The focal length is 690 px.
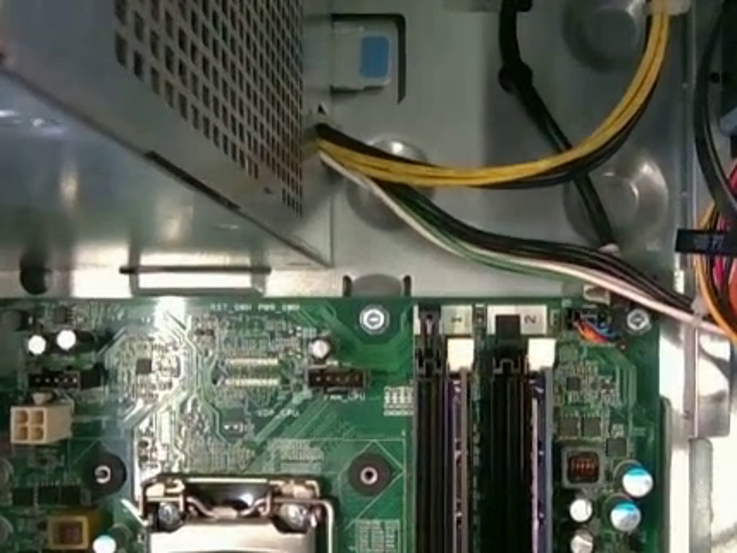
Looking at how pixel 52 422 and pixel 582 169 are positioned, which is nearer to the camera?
pixel 582 169

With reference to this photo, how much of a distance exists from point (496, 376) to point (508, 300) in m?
0.024

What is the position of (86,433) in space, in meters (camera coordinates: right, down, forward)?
(-0.079, 0.044, 0.195)

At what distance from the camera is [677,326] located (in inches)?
7.34

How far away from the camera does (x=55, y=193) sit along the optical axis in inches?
3.90

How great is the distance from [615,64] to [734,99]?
1.42 inches

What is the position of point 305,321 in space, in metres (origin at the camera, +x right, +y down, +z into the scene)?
(-0.017, 0.013, 0.192)

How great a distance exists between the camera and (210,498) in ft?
0.614

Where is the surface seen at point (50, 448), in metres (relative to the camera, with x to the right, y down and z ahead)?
(-0.089, 0.049, 0.196)

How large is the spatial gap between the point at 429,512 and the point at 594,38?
5.60 inches

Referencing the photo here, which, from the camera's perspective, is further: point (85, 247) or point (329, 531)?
point (329, 531)

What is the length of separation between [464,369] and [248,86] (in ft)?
0.274

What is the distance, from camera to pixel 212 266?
198 millimetres

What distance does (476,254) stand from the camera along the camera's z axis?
18.6 centimetres

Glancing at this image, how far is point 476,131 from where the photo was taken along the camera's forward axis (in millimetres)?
201

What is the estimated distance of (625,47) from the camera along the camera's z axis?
200mm

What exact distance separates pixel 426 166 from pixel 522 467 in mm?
79

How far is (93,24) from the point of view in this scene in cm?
6.7

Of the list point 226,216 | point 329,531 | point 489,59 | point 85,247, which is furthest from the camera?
point 489,59

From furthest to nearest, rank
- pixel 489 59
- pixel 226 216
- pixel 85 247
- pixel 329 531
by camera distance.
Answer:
pixel 489 59 > pixel 329 531 > pixel 85 247 > pixel 226 216

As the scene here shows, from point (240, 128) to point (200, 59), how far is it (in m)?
0.019

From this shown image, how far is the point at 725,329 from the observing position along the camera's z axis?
0.525 ft
